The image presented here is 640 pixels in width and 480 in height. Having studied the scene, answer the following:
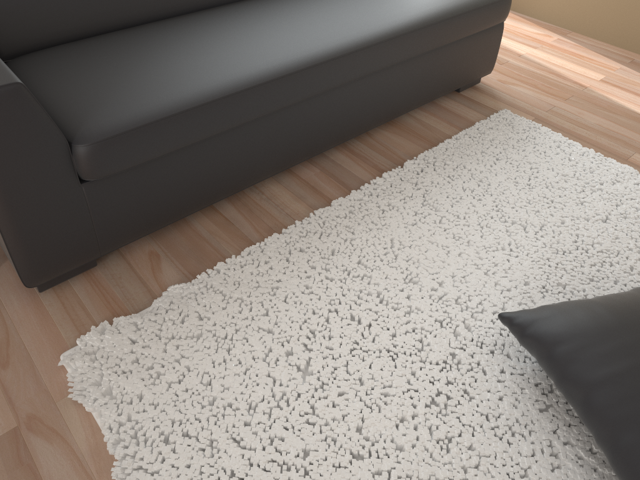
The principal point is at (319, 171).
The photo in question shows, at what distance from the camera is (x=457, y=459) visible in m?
1.20

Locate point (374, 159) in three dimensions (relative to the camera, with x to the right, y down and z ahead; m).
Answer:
(0.21, -0.05, 2.17)

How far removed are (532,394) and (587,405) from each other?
17 cm

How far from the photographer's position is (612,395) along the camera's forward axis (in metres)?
1.17

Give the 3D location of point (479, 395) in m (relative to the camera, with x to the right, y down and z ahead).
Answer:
(0.38, 0.54, 1.33)

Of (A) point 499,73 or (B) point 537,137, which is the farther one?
(A) point 499,73

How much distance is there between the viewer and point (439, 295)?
1.58m

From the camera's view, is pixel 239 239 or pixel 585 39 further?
pixel 585 39

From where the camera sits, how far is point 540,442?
125 cm

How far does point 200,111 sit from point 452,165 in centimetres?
101

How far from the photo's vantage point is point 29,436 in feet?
4.08

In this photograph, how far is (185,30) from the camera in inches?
75.3

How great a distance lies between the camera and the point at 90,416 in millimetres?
1286

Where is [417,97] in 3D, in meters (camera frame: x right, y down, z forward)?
(0.41, -0.32, 2.34)

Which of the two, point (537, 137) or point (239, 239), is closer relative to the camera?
point (239, 239)

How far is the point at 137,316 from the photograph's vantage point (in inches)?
58.8

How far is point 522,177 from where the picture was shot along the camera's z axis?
2064 millimetres

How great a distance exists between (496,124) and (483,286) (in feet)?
3.13

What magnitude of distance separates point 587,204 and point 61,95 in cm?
174

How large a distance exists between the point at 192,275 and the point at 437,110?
1385 millimetres

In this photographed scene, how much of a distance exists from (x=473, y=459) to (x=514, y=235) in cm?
78

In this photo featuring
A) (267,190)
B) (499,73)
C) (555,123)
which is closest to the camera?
(267,190)

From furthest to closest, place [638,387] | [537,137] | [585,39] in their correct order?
1. [585,39]
2. [537,137]
3. [638,387]
